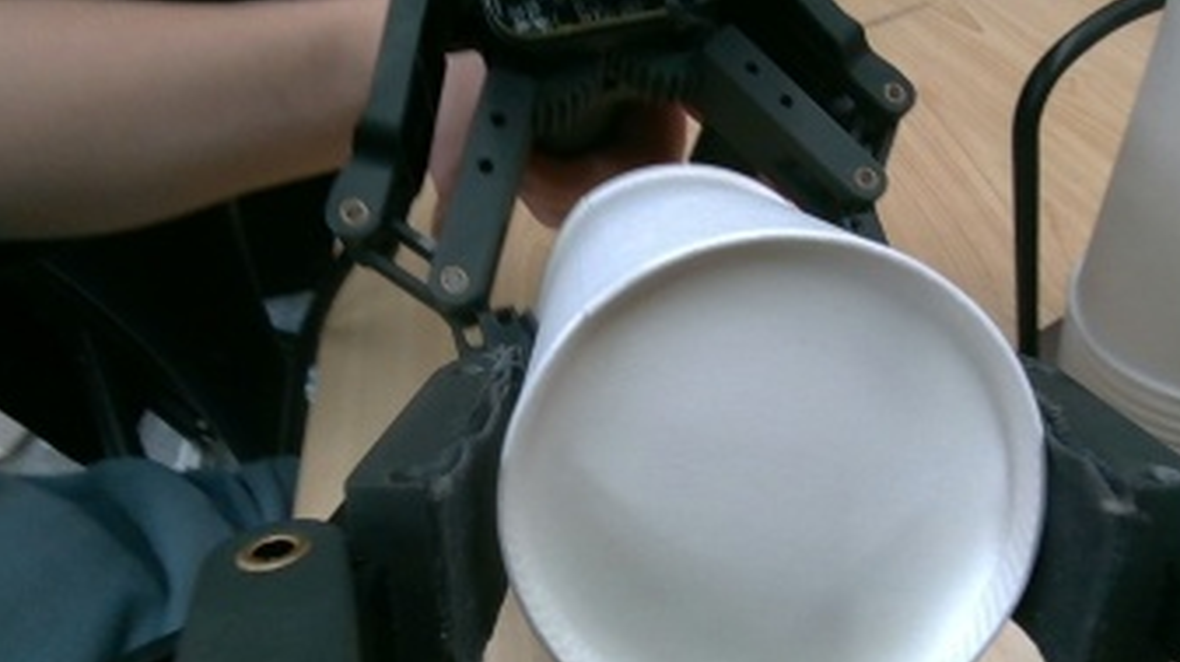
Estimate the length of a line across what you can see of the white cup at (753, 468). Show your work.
Physical span ≈ 5.4 cm
Edges: (518, 409), (1035, 539)
Apparent span = √((1035 − 518)² + (539 − 409)²) = 533 px
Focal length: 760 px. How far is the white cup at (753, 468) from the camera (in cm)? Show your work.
Distance = focal length × physical span / apparent span = 760 × 5.4 / 533 = 7.7 cm
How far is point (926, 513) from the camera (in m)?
0.079
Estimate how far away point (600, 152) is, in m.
0.202
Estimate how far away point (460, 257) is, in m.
0.141
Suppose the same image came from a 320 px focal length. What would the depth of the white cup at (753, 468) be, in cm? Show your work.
Distance = focal length × physical span / apparent span = 320 × 5.4 / 533 = 3.2 cm
